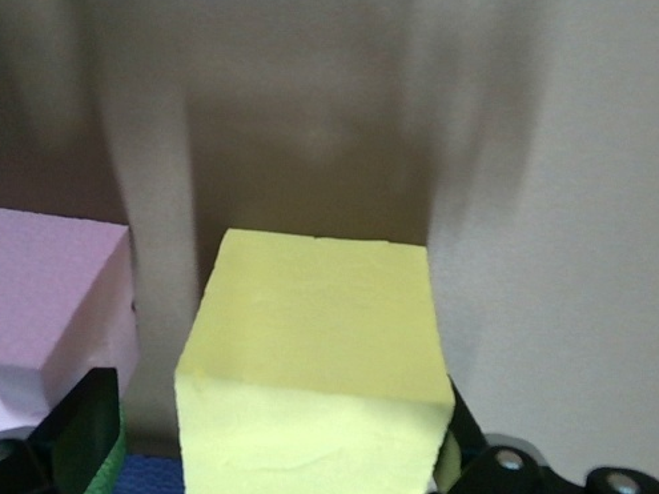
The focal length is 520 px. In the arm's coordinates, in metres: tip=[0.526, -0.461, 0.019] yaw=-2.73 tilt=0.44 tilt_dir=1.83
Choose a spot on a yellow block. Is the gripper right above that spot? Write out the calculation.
Yellow block: pixel (313, 378)
Going straight down, the gripper lands at: (271, 399)
Offset right in the picture ≈ 0.016 m
Offset up in the picture ≈ 0.044 m
Picture right, in the arm's axes = (cos(yaw), sin(yaw)) = (cos(-2.73), sin(-2.73)) = (-0.916, -0.400)
Picture up, in the arm's axes = (-sin(yaw), cos(yaw)) = (0.400, -0.916)
Move = offset right · picture right + offset up · picture up = 0.016 · (-0.916, -0.400) + 0.044 · (0.400, -0.916) = (0.003, -0.047) m
Target = tip + move = (0.526, -0.461) + (0.003, -0.047) = (0.529, -0.508) m
Distance to move = √(0.003² + (-0.047)²) = 0.047 m
Lined up (within 0.02 m)? 0.047 ≥ 0.02, so no
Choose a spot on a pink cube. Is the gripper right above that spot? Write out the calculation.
Pink cube: pixel (0, 310)
Going straight down, the gripper lands at: (271, 399)
Offset right in the picture ≈ -0.067 m
Offset up in the picture ≈ 0.048 m
Picture right, in the arm's axes = (cos(yaw), sin(yaw)) = (cos(-2.73), sin(-2.73)) = (-0.916, -0.400)
Picture up, in the arm's axes = (-sin(yaw), cos(yaw)) = (0.400, -0.916)
Move = offset right · picture right + offset up · picture up = -0.067 · (-0.916, -0.400) + 0.048 · (0.400, -0.916) = (0.081, -0.017) m
Target = tip + move = (0.526, -0.461) + (0.081, -0.017) = (0.607, -0.478) m
Distance to move = √(0.081² + (-0.017)²) = 0.083 m
Lined up (within 0.02 m)? 0.083 ≥ 0.02, so no
